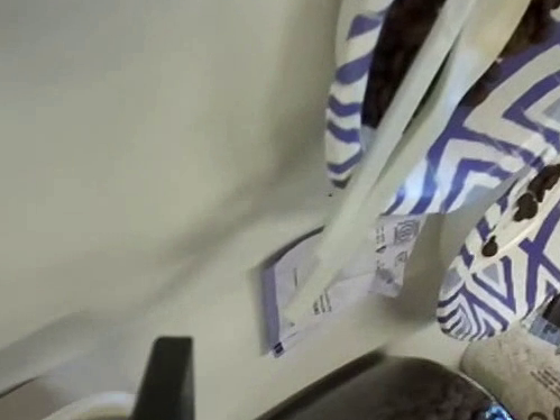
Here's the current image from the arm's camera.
[INFO] viewer distance to the fuller patterned bowl at pixel [532, 129]: 12.5 in
[INFO] farther from camera (the small packet at pixel [394, 258] vs the spot at pixel [294, 87]): The small packet at pixel [394, 258]
[INFO] the spoon at pixel [464, 75] vs the spot at pixel [311, 327] farther: The spot at pixel [311, 327]
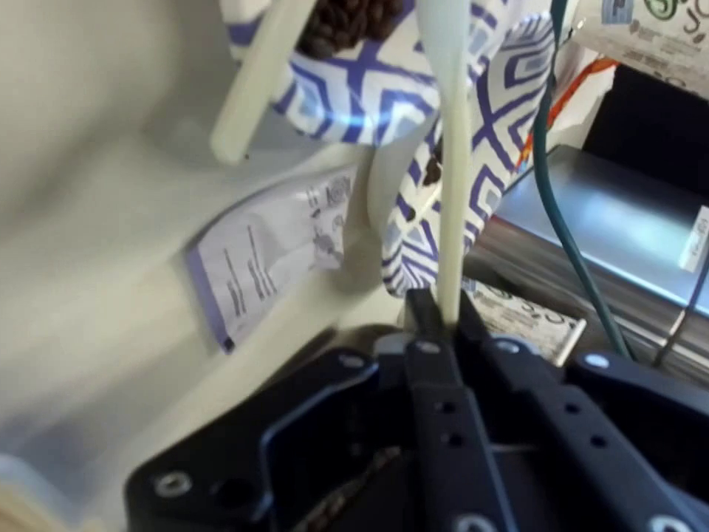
[INFO] viewer distance to the white packet at pixel [272, 240]: 8.1 in
[INFO] farther from camera (the spot at pixel [625, 326] vs the spot at pixel [105, 227]): The spot at pixel [625, 326]
[INFO] the spot at pixel [663, 55] vs the spot at pixel [492, 339] farther: The spot at pixel [663, 55]
